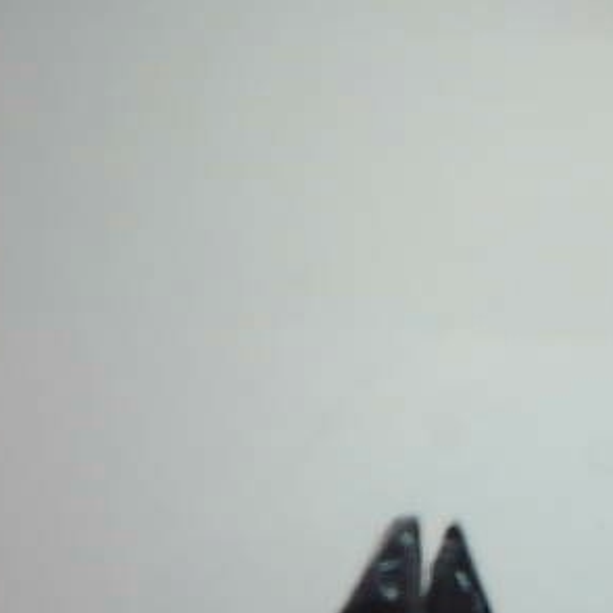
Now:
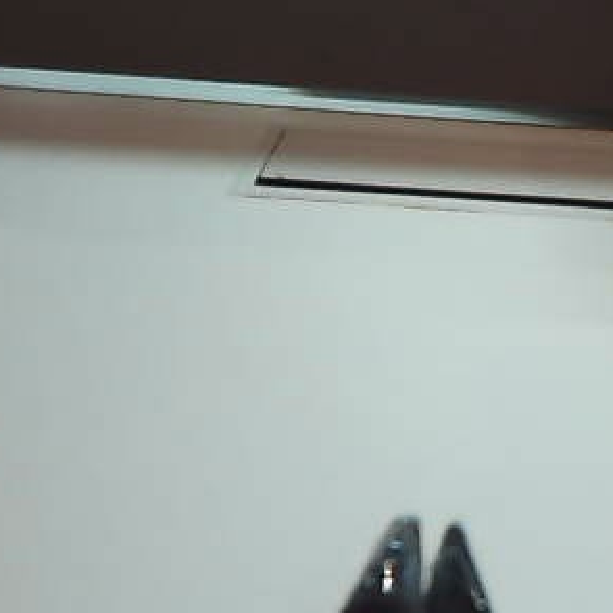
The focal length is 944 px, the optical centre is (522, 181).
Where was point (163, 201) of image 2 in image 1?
out of view
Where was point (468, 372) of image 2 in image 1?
[518, 84]
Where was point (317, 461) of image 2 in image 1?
[350, 165]
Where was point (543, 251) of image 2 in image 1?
out of view
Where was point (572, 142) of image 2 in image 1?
out of view
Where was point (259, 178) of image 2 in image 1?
out of view
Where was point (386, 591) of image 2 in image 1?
on the gripper
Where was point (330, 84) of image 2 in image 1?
out of view
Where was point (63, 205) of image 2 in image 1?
out of view
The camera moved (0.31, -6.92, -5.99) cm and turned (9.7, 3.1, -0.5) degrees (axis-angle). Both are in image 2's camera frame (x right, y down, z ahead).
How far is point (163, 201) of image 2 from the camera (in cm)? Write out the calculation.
Same point in image 1: out of view, so can't triangulate
Depth ≈ 62.0 cm
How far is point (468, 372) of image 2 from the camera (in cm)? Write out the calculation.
Same point in image 1: (518, 84)
Lens distortion: small
Corrected for the turn = (518, 84) rotated by (-9.7, -3.1, 0.5) degrees = (467, 244)
Shift in y = 244 - 372 = -128 px
Pixels from centre = 244 - 181 = 63 px
Depth = (focal length · move down - pixels from centre · move ahead) / shift = (944 · (-6.92) - 63 · (-5.99)) / (-128) = (-6532.48 - (-377.37)) / (-128) = -6155.11 / (-128) = 48.1 cm
